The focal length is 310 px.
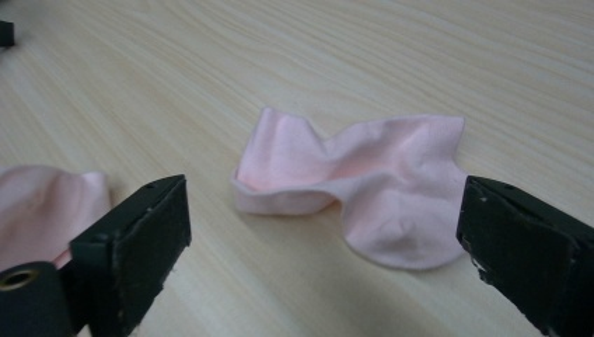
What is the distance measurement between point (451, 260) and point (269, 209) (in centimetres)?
9.9

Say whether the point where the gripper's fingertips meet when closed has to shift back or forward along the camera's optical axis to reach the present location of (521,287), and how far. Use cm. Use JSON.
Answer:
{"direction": "back", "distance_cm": 4.2}

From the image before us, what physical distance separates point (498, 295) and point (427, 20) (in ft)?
0.629

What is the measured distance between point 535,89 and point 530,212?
0.168m

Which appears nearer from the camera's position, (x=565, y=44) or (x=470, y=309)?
(x=470, y=309)

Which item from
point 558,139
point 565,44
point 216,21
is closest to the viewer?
point 558,139

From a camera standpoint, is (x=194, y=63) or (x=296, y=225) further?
(x=194, y=63)

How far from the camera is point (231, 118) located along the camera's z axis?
0.697 feet

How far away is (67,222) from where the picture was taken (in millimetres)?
190

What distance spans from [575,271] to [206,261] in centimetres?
15.7

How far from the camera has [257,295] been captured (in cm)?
16.0

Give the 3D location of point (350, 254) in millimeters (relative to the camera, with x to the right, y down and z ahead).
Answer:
(29, 46, 162)

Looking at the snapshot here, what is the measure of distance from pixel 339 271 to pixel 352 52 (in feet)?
0.508

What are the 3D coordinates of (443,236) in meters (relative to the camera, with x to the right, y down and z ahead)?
(0.078, 0.036, 0.160)

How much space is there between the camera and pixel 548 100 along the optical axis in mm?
187

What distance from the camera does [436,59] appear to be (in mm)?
212

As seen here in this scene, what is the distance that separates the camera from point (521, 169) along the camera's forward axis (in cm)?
17.0

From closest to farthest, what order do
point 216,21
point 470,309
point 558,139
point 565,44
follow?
point 470,309
point 558,139
point 565,44
point 216,21

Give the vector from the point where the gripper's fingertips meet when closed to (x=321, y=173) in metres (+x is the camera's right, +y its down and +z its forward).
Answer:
(0.006, -0.003, 0.071)

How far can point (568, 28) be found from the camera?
0.682 feet

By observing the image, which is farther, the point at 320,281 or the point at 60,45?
the point at 60,45

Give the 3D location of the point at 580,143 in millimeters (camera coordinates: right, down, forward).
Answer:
(161, -14, 172)

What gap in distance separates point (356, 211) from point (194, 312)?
0.335ft

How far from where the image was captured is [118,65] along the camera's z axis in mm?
253

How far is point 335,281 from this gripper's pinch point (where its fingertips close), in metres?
0.070

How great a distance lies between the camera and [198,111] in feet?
0.720

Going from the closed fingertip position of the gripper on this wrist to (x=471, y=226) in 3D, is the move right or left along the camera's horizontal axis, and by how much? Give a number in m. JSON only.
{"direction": "right", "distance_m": 0.041}
